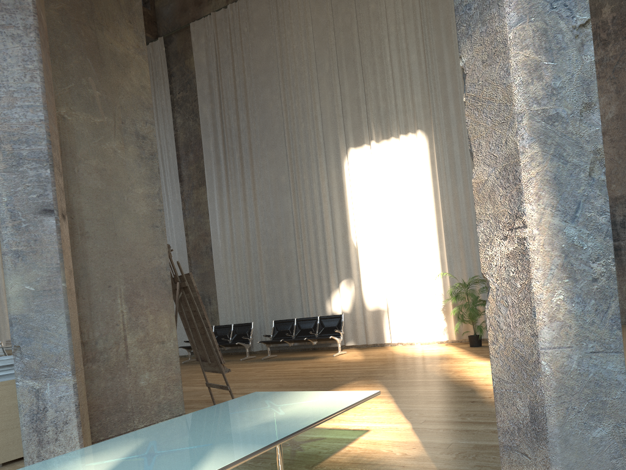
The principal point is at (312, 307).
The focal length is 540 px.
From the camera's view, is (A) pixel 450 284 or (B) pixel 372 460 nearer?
(B) pixel 372 460

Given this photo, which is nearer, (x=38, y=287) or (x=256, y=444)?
(x=256, y=444)

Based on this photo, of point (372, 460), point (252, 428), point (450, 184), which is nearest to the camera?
point (252, 428)

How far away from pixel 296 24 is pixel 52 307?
37.2 feet

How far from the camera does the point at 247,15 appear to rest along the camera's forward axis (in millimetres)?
13030

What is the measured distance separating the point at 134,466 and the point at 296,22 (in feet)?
41.1

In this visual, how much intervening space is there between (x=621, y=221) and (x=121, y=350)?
8877 millimetres

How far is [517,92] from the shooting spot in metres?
1.71

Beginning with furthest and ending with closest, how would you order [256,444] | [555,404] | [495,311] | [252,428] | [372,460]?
[372,460] > [252,428] > [256,444] > [495,311] > [555,404]

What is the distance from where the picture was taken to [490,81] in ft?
5.99

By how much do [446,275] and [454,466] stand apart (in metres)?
8.00

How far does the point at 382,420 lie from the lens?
16.0 feet

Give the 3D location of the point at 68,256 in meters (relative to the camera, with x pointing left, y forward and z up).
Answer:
(1.53, 3.35, 0.32)

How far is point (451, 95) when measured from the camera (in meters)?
10.7

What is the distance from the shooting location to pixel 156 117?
1472 cm

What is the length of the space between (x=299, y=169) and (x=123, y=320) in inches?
349

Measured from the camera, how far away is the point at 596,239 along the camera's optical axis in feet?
5.79

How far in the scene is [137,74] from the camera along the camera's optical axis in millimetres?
4834

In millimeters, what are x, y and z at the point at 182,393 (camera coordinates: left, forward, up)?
(1209, 4978, -791)

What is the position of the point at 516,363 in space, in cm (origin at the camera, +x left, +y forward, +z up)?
(-70, 185, -19)

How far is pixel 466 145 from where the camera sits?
34.8 ft

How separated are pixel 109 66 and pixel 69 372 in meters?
2.82

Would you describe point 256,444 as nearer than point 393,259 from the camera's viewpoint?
Yes
